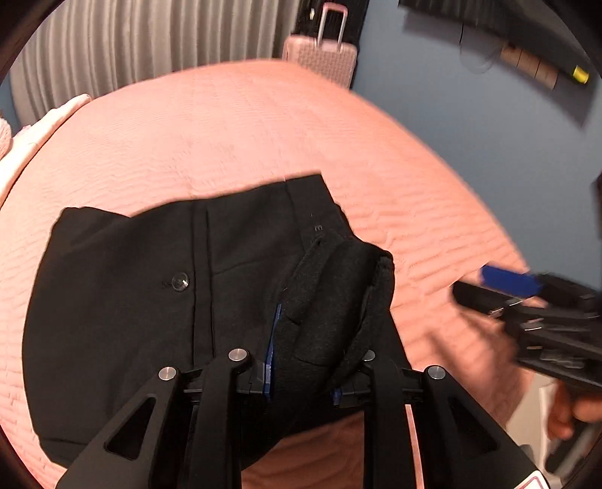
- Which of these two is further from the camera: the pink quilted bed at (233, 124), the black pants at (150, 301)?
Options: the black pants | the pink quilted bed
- the pink quilted bed
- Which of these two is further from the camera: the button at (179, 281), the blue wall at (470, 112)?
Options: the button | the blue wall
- the blue wall
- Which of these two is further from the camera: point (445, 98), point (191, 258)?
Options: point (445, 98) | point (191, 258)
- point (445, 98)
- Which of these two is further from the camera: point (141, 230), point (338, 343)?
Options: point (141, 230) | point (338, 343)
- point (141, 230)
